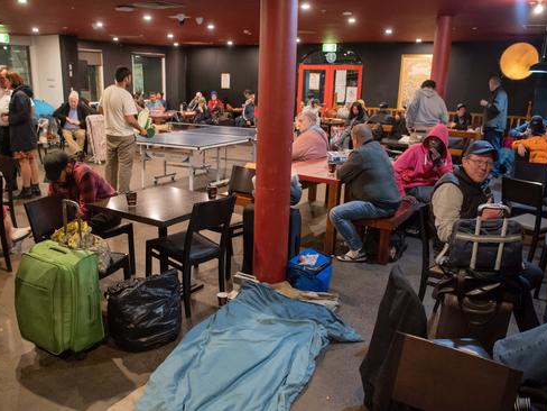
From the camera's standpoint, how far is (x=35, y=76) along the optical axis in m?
13.8

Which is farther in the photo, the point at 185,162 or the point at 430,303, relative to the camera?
the point at 185,162

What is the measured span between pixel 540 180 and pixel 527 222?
2.45ft

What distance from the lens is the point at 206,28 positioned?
11.3 meters

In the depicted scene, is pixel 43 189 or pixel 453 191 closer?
pixel 453 191

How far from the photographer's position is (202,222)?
324cm

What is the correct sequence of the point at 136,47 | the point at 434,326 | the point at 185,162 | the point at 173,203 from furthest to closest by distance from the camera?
the point at 136,47 > the point at 185,162 > the point at 173,203 > the point at 434,326

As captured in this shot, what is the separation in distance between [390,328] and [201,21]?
8810 millimetres

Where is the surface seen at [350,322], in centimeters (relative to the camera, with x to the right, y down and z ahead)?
(54, 83, 357)

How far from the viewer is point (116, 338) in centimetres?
302

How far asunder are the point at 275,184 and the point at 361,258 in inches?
58.0

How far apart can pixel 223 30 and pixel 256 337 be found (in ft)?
33.2

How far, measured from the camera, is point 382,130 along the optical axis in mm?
9413

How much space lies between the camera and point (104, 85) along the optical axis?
51.8ft

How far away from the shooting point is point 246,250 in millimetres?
4080

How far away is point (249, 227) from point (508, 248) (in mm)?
1992

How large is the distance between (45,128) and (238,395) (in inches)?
360

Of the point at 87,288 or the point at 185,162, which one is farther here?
the point at 185,162

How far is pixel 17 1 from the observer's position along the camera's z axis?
7.21 metres

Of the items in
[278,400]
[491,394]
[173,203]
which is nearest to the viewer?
[491,394]

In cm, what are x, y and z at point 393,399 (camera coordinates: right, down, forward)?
(45, 73, 191)

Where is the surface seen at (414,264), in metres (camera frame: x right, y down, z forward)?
(1.32, 0.55, 4.77)

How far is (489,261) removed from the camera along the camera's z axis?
260 cm
